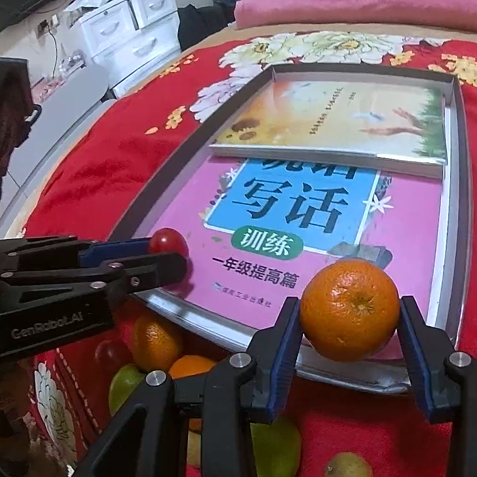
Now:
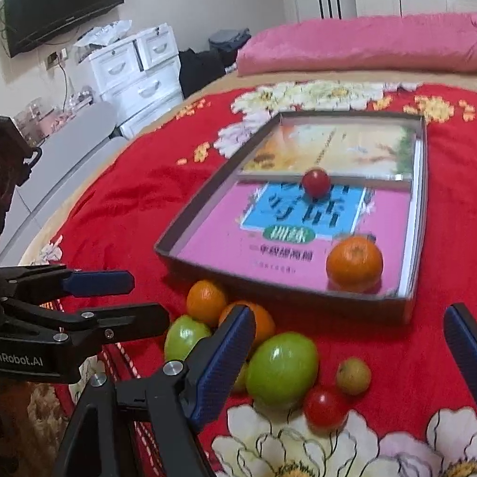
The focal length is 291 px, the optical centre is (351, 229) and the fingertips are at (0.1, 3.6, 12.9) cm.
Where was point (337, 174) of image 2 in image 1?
[340, 150]
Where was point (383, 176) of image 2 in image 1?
[404, 157]
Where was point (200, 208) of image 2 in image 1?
[160, 195]
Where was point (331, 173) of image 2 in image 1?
[332, 148]
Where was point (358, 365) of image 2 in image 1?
[355, 462]
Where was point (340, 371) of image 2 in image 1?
[330, 471]
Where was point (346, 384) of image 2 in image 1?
out of view
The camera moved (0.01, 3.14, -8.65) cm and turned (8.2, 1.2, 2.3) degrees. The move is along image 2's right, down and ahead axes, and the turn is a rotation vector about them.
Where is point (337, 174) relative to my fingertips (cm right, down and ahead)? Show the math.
Match in image 1: (340, 150)
Lens distortion: small
Corrected for the turn = (340, 150) rotated by (-8.2, -1.2, -2.3) degrees = (332, 194)
Parallax in y = 194 − 174 = 20 px
Pixels from centre = 194 − 229 = -35 px
Depth = (focal length × move down − pixels from centre × move ahead) / parallax = (291 × 3.14 − (-35) × (-8.65)) / 20 = (913.74 − 302.75) / 20 = 610.99 / 20 = 30.5 cm
Right of the camera = (x − centre x) × depth / focal length = (337 − 351) × 30.5 / 291 = -1.5 cm
Down from the camera = (y − centre y) × depth / focal length = (174 − 229) × 30.5 / 291 = -5.8 cm
From the fingertips = (right, down, depth) − fingertips = (-1.5, -5.8, 30.5) − (0.1, 3.6, 12.9) = (-1.6, -9.4, 17.6) cm
Between the fingers? no
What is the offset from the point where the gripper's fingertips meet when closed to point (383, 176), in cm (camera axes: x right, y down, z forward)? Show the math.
Match in image 1: (404, 157)
Lens distortion: small
Corrected for the turn = (404, 157) rotated by (-8.2, -1.2, -2.3) degrees = (394, 198)
Parallax in y = 198 − 176 = 22 px
Pixels from centre = 198 − 229 = -31 px
Depth = (focal length × move down − pixels from centre × move ahead) / parallax = (291 × 3.14 − (-31) × (-8.65)) / 22 = (913.74 − 268.15) / 22 = 645.59 / 22 = 29.3 cm
Right of the camera = (x − centre x) × depth / focal length = (383 − 351) × 29.3 / 291 = 3.2 cm
Down from the camera = (y − centre y) × depth / focal length = (176 − 229) × 29.3 / 291 = -5.3 cm
From the fingertips = (right, down, depth) − fingertips = (3.2, -5.3, 29.3) − (0.1, 3.6, 12.9) = (3.1, -8.9, 16.4) cm
Between the fingers? no
